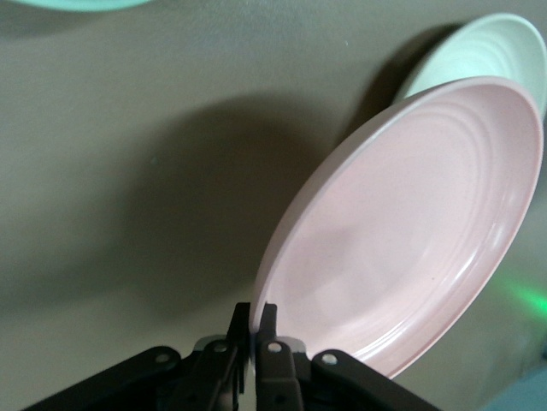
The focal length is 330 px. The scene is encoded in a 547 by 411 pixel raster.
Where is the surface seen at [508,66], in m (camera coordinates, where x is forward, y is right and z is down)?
(0.283, 0.200, -0.123)

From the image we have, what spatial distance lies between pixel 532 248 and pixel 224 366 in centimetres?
54.5

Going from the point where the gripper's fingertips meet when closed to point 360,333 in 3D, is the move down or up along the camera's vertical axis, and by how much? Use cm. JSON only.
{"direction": "down", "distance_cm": 2.2}

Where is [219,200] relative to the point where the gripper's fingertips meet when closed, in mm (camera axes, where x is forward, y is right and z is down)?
(57, -28, -68)

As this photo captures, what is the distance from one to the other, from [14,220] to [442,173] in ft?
0.766

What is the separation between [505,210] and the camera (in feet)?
0.695

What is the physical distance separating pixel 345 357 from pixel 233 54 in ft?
0.537

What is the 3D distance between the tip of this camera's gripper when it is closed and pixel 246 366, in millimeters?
22

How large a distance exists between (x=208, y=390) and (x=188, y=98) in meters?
0.150

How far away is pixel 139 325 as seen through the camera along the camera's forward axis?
23.4 centimetres

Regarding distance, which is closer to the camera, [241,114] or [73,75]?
[73,75]

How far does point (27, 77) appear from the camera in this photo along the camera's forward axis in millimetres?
150

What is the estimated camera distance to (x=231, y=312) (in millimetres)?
268

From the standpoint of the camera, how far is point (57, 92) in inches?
6.21

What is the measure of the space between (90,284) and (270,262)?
0.140m

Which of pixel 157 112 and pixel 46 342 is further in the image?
pixel 46 342

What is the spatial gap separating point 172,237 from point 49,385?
0.131 meters

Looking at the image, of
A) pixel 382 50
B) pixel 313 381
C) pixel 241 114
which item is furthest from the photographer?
pixel 382 50

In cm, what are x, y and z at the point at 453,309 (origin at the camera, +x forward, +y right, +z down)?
(23.7, 12.8, 7.2)

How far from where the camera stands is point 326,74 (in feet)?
0.716

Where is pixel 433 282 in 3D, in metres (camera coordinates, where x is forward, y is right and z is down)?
(0.231, 0.110, 0.051)

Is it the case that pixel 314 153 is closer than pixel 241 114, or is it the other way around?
pixel 241 114

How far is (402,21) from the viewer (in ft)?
0.745

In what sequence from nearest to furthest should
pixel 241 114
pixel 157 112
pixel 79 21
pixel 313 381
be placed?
pixel 313 381 < pixel 79 21 < pixel 157 112 < pixel 241 114

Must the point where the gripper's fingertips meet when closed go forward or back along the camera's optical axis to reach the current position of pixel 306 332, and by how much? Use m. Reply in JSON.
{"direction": "forward", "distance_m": 0.032}

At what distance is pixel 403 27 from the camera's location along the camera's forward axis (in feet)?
0.753

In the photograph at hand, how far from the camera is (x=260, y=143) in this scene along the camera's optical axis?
217mm
